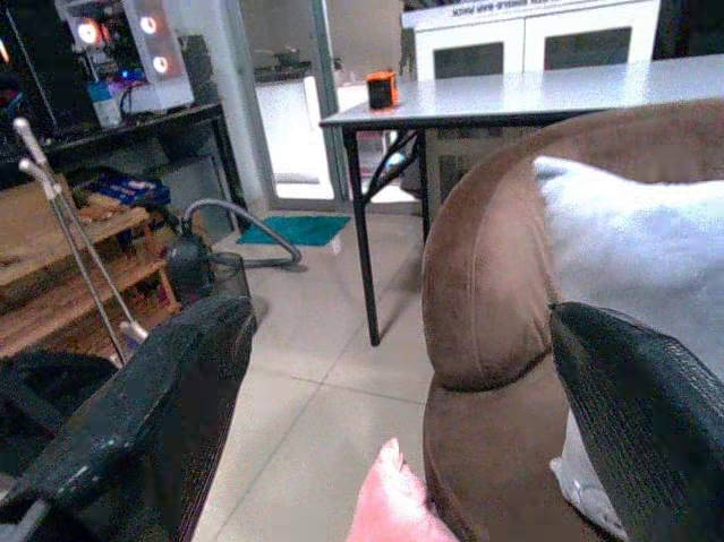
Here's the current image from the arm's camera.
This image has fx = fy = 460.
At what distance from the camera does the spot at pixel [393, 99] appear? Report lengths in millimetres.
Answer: The camera is 1126 mm from the spot at pixel [393, 99].
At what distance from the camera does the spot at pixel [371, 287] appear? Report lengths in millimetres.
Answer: The camera is 1336 mm from the spot at pixel [371, 287].
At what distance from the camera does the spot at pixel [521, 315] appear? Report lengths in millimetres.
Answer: The camera is 699 mm from the spot at pixel [521, 315].
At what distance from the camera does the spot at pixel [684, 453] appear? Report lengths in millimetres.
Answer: The camera is 60 mm from the spot at pixel [684, 453].
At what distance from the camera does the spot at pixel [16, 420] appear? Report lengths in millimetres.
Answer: The camera is 1004 mm from the spot at pixel [16, 420].
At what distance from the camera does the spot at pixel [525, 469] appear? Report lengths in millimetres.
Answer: The camera is 580 mm from the spot at pixel [525, 469].
